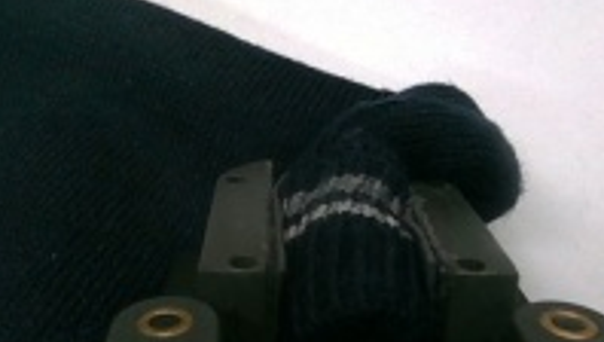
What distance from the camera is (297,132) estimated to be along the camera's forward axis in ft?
0.396

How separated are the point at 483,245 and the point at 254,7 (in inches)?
4.16

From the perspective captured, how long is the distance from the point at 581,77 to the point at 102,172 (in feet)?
0.342

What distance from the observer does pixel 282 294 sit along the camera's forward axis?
7.9 cm

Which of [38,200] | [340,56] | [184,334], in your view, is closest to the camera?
[184,334]

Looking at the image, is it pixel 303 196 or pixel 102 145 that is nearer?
pixel 303 196

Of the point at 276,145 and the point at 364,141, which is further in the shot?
the point at 276,145

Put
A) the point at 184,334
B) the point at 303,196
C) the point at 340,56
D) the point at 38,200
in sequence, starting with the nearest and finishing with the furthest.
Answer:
1. the point at 184,334
2. the point at 303,196
3. the point at 38,200
4. the point at 340,56

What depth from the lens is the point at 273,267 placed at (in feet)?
0.258

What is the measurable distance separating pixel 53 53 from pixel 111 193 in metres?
0.051

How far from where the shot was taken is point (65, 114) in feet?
0.422

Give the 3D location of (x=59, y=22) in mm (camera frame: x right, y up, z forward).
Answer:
(-57, 35, 155)

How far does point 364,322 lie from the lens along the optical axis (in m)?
0.074

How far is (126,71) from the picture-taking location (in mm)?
137

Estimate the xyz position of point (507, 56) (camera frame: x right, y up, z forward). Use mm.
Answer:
(47, 26, 154)

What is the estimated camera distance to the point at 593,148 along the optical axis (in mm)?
139

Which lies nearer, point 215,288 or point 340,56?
point 215,288

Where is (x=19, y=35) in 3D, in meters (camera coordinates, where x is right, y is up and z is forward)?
(-0.066, 0.032, 0.155)

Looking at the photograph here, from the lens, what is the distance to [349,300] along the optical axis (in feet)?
0.246

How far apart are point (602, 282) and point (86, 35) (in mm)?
119

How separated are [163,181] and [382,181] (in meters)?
0.043

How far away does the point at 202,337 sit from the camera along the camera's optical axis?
0.066m

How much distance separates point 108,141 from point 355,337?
2.62 inches
